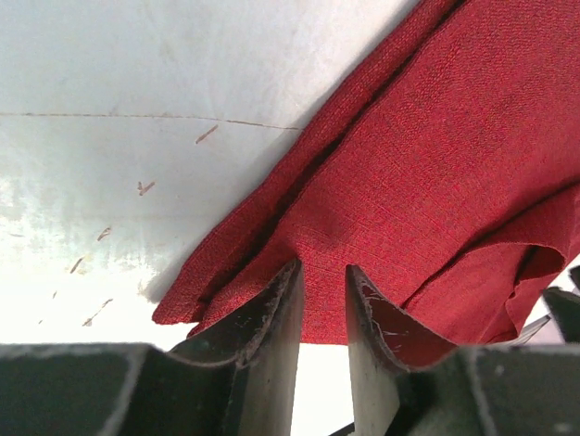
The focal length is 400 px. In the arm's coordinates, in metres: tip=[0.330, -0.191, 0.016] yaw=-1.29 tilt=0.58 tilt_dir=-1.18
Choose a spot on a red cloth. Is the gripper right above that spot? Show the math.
Red cloth: at (472, 157)
Going straight down, the gripper lands at: (311, 263)
Error right in the image ~ 0.080 m
Error up in the image ~ 0.018 m
Image right, in the arm's axes = (cos(yaw), sin(yaw)) = (cos(-1.29), sin(-1.29)) = (0.277, -0.961)
Image up, in the arm's axes = (-sin(yaw), cos(yaw)) = (0.961, 0.277)
Move = error right * image right + error up * image up = 0.080 * (0.277, -0.961) + 0.018 * (0.961, 0.277) = (0.039, -0.072) m
Goal = tip + move = (0.330, -0.191) + (0.039, -0.072) = (0.369, -0.263) m
Length of the move = sqrt(0.039**2 + (-0.072)**2) = 0.082 m
Lined up (within 0.02 m)? 0.082 >= 0.02, so no
